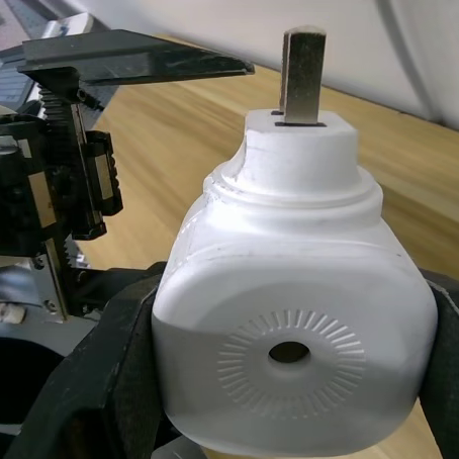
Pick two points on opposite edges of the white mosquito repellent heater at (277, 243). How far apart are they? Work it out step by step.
Real size ≈ 5.4 cm
Edges: (187, 213), (433, 297)
Size in the image = √((433 - 187)² + (297 - 213)²) = 260 px
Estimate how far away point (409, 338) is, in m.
0.073
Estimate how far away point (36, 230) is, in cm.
13.7
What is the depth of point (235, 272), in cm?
6.9
